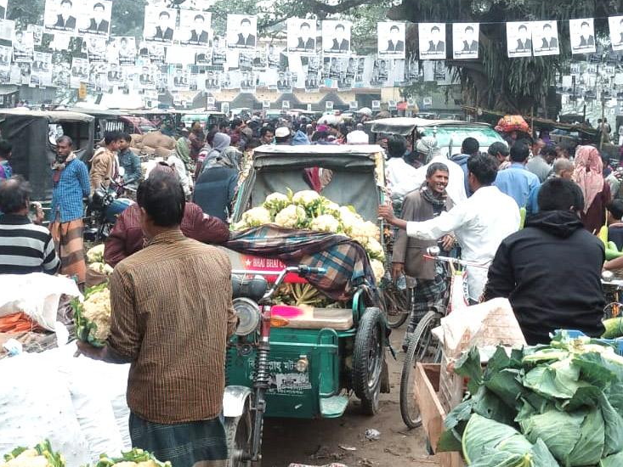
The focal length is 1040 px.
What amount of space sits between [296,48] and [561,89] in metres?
11.8

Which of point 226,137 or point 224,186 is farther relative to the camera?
point 226,137

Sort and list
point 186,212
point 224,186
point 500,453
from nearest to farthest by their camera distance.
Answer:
point 500,453
point 186,212
point 224,186

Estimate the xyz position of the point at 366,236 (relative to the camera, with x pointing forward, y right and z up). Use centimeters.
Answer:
(801, 43, -2)

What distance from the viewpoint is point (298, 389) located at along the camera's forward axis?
247 inches

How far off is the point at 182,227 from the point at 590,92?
32.5 m

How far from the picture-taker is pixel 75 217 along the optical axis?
11.4 metres

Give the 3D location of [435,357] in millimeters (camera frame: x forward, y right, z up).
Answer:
(7890, 944, -943)

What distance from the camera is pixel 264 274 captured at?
696cm

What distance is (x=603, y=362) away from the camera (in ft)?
12.5

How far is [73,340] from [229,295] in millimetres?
1564

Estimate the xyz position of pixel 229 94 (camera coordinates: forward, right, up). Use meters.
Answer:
(74.46, -5.84, 9.92)

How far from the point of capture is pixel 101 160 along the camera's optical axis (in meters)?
15.1

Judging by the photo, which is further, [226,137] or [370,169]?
[226,137]

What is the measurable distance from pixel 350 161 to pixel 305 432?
304 centimetres

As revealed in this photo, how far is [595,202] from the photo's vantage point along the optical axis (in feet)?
35.0

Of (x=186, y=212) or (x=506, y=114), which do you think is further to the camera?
(x=506, y=114)

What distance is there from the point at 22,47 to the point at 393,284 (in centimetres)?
1925

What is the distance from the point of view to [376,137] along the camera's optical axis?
24.0 m

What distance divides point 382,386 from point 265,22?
65.0ft

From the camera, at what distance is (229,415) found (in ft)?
15.6

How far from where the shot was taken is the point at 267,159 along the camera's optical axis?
953cm

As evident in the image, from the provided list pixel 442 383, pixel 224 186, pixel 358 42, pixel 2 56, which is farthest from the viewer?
pixel 358 42
